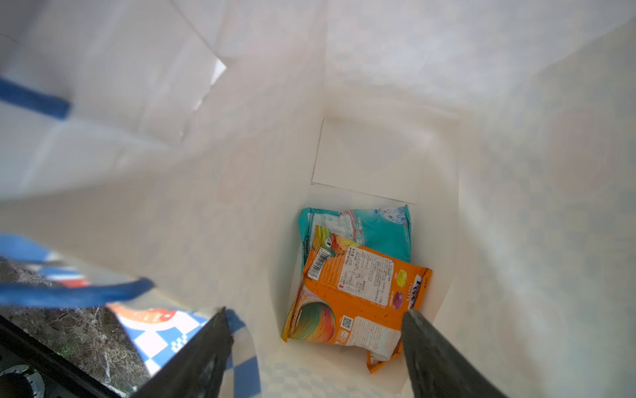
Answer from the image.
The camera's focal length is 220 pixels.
Check which of the spot at pixel 115,321 and the spot at pixel 433,15 is farther from the camera.
the spot at pixel 115,321

Compare the spot at pixel 393,61 with the spot at pixel 88,312: which one is closer to the camera?
the spot at pixel 393,61

Estimate the real-world distance between the spot at pixel 393,61 and the spot at pixel 433,15. In millimetres, please.
about 45mm

Check whether the distance from the camera to the spot at pixel 302,235 exceeds 600mm.
no

